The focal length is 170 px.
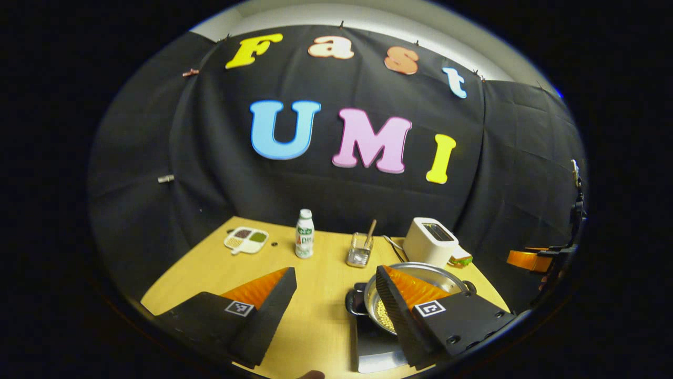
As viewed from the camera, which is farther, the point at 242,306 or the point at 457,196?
the point at 457,196

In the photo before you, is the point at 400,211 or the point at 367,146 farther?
the point at 400,211

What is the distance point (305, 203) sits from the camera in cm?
80.6

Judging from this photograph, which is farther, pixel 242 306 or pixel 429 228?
pixel 429 228

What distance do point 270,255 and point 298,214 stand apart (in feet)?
1.017

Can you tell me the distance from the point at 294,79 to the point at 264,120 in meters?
0.273

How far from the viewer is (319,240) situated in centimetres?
69.6

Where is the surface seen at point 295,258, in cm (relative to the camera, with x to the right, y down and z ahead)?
(-14.9, 27.2, 55.8)

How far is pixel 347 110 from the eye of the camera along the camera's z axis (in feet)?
2.260

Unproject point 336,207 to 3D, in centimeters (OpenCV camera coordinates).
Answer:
(0.3, 8.2, 82.3)

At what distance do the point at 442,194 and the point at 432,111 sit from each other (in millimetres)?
536

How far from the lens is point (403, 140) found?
0.741m

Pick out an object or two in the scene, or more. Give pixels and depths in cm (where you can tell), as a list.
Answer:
- wooden table [210, 268]: 38.8 cm
- steel pot [427, 272]: 35.5 cm
- black induction cooktop [376, 347]

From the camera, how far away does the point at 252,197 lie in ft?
2.486

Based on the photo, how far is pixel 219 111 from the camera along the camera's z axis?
1.987 ft

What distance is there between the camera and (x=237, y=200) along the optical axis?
2.433 feet

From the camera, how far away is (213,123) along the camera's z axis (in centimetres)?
61.2

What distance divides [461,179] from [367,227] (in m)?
0.682
